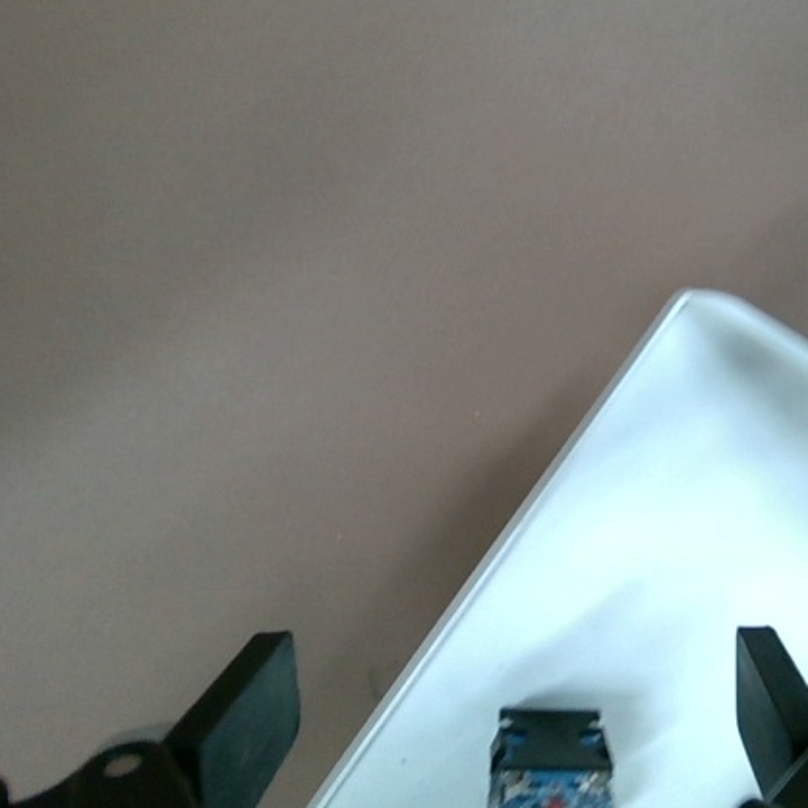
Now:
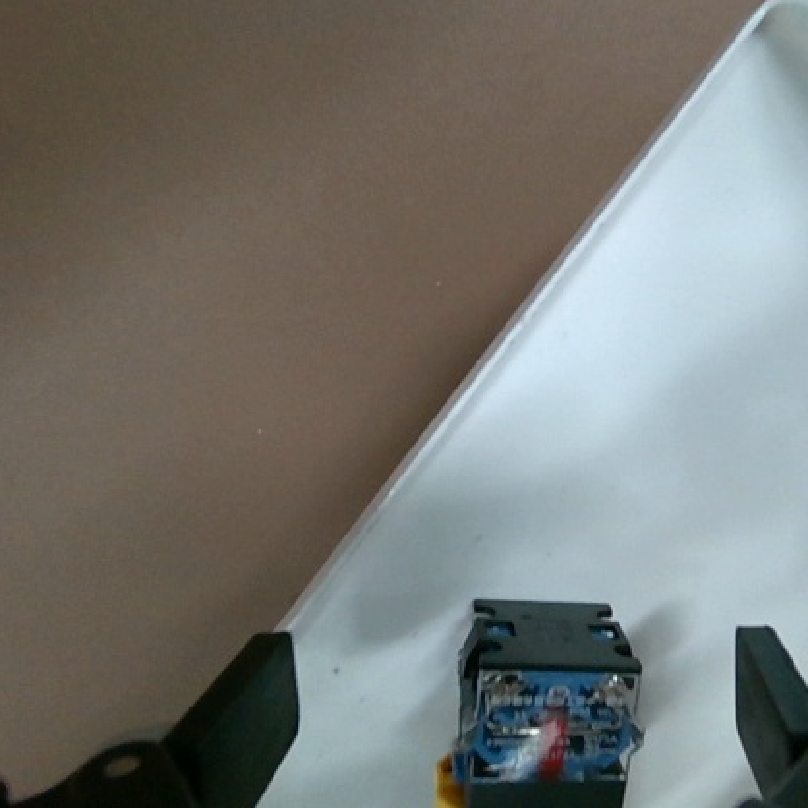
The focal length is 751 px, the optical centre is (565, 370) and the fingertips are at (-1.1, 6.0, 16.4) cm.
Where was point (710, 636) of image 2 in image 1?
[674, 732]
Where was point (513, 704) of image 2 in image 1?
[523, 794]
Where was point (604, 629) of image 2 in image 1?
[592, 733]
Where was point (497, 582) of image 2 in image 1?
[517, 696]
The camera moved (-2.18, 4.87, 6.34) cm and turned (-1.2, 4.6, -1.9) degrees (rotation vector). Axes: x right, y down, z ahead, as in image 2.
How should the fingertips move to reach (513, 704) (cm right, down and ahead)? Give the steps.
Match in image 1: (523, 794)
Lens distortion: small
Corrected for the turn = (523, 794) rotated by (1.2, -4.6, 1.9) degrees = (449, 774)
Shift in y = 774 - 704 = 70 px
Pixels from centre = 774 - 370 = 404 px
Depth = (focal length × move down - pixels from centre × move ahead) / shift = (751 × 4.87 - 404 × 6.34) / 70 = (3657.37 - 2561.36) / 70 = 1096.01 / 70 = 15.7 cm
Right of the camera = (x - centre x) × depth / focal length = (513 - 565) × 15.7 / 751 = -1.1 cm
Down from the camera = (y - centre y) × depth / focal length = (704 - 370) × 15.7 / 751 = 7.0 cm
Offset = (right, down, depth) - fingertips = (-1.1, 7.0, 15.7) - (-1.1, 6.0, 16.4) = (0.0, 1.0, -0.7) cm
Is that point where the fingertips would close? yes
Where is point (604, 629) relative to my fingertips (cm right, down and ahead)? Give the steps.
Match in image 1: (592, 733)
Lens distortion: small
Corrected for the turn = (592, 733) rotated by (1.2, -4.6, 1.9) degrees = (520, 714)
Shift in y = 714 - 629 = 85 px
Pixels from centre = 714 - 370 = 344 px
Depth = (focal length × move down - pixels from centre × move ahead) / shift = (751 × 4.87 - 344 × 6.34) / 85 = (3657.37 - 2180.96) / 85 = 1476.41 / 85 = 17.4 cm
Right of the camera = (x - centre x) × depth / focal length = (604 - 565) × 17.4 / 751 = 0.9 cm
Down from the camera = (y - centre y) × depth / focal length = (629 - 370) × 17.4 / 751 = 6.0 cm
Offset = (right, down, depth) - fingertips = (0.9, 6.0, 17.4) - (-1.1, 6.0, 16.4) = (2.0, 0.0, 1.0) cm
Is that point where the fingertips would close? maybe
